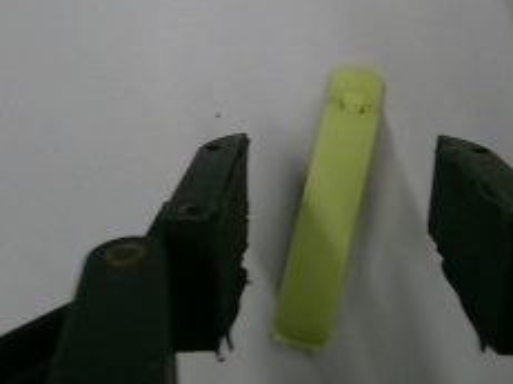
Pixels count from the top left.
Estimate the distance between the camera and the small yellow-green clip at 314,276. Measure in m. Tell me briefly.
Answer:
Roughly 0.109m from the viewpoint.
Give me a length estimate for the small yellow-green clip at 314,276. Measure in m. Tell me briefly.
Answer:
Somewhere around 0.069m.
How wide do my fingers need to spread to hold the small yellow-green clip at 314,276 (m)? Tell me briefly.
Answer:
Just about 0.013m.
